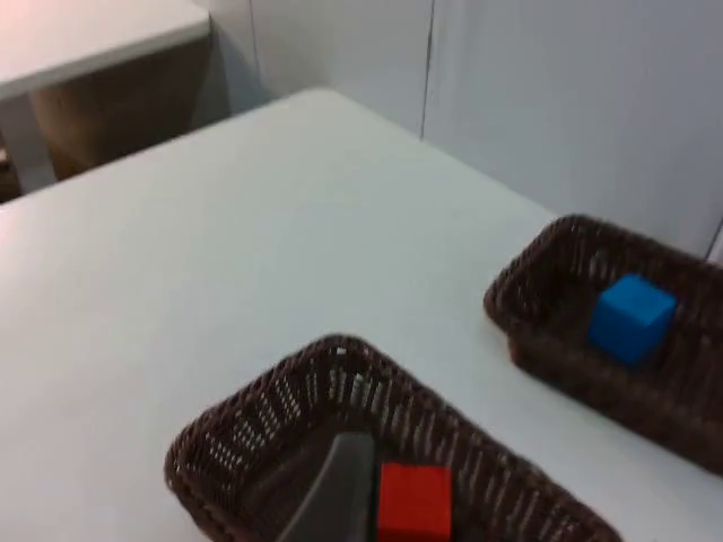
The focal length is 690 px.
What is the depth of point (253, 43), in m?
1.149
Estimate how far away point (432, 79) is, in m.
0.881
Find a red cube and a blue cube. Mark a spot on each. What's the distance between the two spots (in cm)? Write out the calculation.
Red cube: at (415, 494), depth ≈ 47.2 cm
Blue cube: at (634, 311), depth ≈ 59.8 cm
Gap in the image plane ≈ 23.3 cm
Depth gap = 59.8 - 47.2 = 12.6 cm
Straight-line distance = √(gap in the image plane² + depth gap²) = √(23.3² + 12.6²) = 26.5 cm
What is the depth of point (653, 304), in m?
0.605
